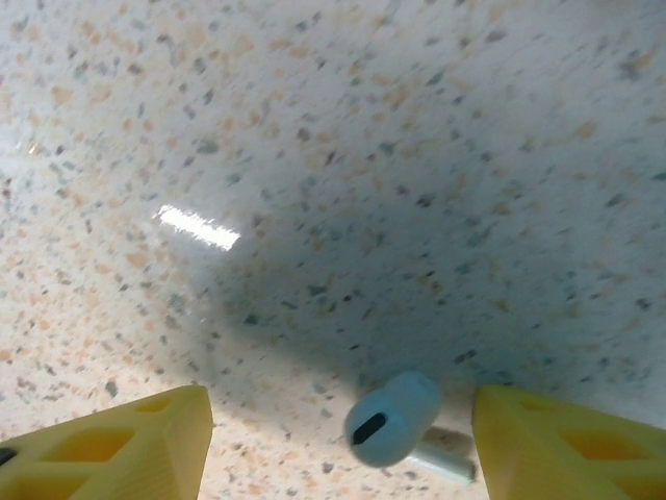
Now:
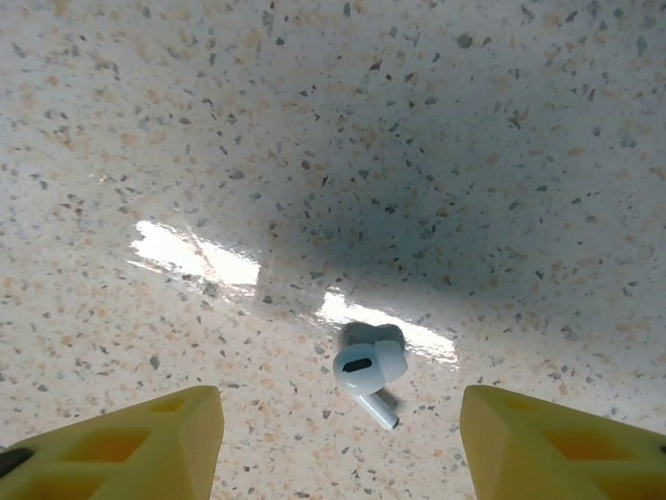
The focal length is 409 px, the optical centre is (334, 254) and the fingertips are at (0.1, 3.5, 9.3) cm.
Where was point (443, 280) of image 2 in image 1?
[497, 306]
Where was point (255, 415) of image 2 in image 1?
[237, 461]
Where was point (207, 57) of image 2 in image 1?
out of view
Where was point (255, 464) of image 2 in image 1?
out of view
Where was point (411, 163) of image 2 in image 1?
[459, 134]
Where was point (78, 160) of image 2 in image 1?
[0, 125]
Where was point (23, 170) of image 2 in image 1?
out of view
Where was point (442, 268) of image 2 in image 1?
[497, 288]
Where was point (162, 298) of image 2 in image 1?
[117, 310]
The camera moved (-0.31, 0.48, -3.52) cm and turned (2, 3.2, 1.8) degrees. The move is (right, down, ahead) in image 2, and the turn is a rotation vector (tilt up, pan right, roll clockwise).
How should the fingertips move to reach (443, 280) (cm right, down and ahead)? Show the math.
In image 1: (497, 306)
Lens distortion: small
Corrected for the turn = (497, 306) rotated by (-2, -3.2, -1.8) degrees = (474, 315)
Parallax in y = 315 - 280 = 35 px
Pixels from centre = 315 - 254 = 61 px
Depth = (focal length × move down - pixels from centre × move ahead) / parallax = (409 × 0.48 - 61 × (-3.52)) / 35 = (196.32 - (-214.72)) / 35 = 411.04 / 35 = 11.7 cm
Right of the camera = (x - centre x) × depth / focal length = (443 - 334) × 11.7 / 409 = 3.1 cm
Down from the camera = (y - centre y) × depth / focal length = (280 - 254) × 11.7 / 409 = 0.7 cm
From the fingertips = (right, down, depth) - fingertips = (3.1, 0.7, 11.7) - (0.1, 3.5, 9.3) = (3.0, -2.8, 2.4) cm
Between the fingers? no
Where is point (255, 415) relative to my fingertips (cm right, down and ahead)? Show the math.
In image 1: (237, 461)
Lens distortion: small
Corrected for the turn = (237, 461) rotated by (-2, -3.2, -1.8) degrees = (217, 486)
Parallax in y = 486 - 415 = 71 px
Pixels from centre = 486 - 254 = 232 px
Depth = (focal length × move down - pixels from centre × move ahead) / parallax = (409 × 0.48 - 232 × (-3.52)) / 71 = (196.32 - (-816.64)) / 71 = 1012.96 / 71 = 14.3 cm
Right of the camera = (x - centre x) × depth / focal length = (255 - 334) × 14.3 / 409 = -2.8 cm
Down from the camera = (y - centre y) × depth / focal length = (415 - 254) × 14.3 / 409 = 5.6 cm
From the fingertips = (right, down, depth) - fingertips = (-2.8, 5.6, 14.3) - (0.1, 3.5, 9.3) = (-2.9, 2.1, 5.0) cm
Between the fingers? no
